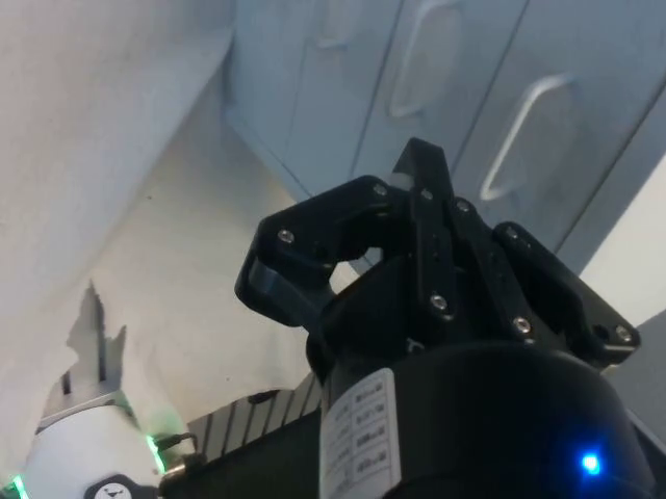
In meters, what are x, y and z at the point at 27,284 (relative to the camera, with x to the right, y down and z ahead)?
(-0.271, 0.021, 0.564)

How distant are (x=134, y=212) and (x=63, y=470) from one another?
12.07 inches

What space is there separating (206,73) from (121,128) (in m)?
0.08

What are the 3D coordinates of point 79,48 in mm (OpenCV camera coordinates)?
(-180, -150, 451)

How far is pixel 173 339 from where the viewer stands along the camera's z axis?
2.492ft

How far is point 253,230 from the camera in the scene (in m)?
0.70

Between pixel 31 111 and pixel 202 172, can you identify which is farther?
pixel 202 172

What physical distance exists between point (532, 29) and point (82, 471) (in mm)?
629

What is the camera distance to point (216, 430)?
1009 mm

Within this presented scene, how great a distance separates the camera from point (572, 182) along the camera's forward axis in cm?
29.6

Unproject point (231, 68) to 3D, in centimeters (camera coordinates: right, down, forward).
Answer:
(-8.6, -16.1, 53.0)

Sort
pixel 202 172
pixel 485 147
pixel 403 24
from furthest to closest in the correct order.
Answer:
pixel 202 172 → pixel 403 24 → pixel 485 147

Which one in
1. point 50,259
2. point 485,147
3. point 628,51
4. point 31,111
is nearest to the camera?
point 628,51

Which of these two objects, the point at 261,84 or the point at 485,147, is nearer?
the point at 485,147

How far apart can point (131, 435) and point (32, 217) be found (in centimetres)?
33.0

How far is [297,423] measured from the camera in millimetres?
1173

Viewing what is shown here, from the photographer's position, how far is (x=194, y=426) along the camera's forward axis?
95.0 cm

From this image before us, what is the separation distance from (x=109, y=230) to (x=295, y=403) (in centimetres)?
64.0

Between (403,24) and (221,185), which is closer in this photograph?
(403,24)

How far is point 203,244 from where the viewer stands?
0.67m

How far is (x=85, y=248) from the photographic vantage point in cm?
56.5

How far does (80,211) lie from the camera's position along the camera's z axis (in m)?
0.54

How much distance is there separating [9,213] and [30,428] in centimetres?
28.3
